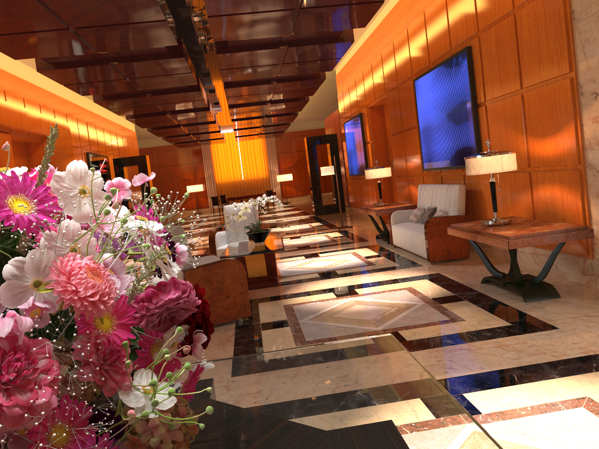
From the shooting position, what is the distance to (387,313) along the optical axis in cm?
455

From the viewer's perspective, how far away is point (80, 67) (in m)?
7.65

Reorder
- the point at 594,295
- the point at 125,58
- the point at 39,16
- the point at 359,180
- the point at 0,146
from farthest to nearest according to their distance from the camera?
1. the point at 359,180
2. the point at 0,146
3. the point at 125,58
4. the point at 39,16
5. the point at 594,295

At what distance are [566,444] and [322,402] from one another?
1596 millimetres

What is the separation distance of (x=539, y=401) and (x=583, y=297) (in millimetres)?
2049

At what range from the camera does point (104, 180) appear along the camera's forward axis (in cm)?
1483

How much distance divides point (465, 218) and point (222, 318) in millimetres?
3334

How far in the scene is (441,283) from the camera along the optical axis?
5400 millimetres

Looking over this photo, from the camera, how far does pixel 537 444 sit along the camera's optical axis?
2.28 meters

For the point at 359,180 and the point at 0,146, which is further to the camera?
the point at 359,180

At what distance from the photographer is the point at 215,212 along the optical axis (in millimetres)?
26540

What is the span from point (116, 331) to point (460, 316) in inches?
154

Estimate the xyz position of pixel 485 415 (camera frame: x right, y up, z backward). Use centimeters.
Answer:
(91, -94, -258)

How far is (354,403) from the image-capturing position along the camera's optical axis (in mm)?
1190

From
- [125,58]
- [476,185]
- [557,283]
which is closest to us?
[557,283]

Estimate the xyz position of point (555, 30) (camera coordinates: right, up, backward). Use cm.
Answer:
(226, 171, -452)

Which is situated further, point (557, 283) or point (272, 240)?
point (272, 240)

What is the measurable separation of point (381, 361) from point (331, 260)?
624 cm

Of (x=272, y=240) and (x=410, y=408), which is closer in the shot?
(x=410, y=408)

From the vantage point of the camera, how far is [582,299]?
14.1ft

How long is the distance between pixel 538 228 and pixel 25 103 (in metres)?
9.58

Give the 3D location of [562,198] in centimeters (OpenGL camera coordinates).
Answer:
(242, 24, -479)

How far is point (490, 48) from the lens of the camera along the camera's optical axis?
18.6 ft
